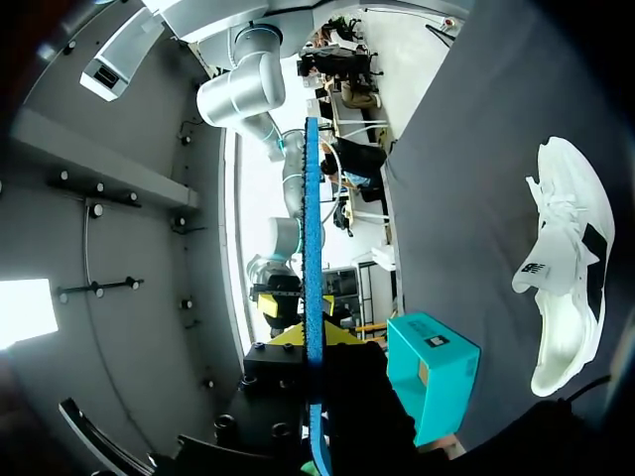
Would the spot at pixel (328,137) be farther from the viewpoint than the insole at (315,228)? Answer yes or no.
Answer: Yes
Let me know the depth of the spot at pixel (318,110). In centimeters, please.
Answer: Around 293.3 centimeters
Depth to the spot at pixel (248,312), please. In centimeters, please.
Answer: Around 323.5 centimeters
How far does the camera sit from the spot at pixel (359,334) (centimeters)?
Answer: Around 262.5 centimeters
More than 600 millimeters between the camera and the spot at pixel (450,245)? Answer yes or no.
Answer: No
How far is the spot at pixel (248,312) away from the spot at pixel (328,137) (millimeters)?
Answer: Around 3130 millimeters
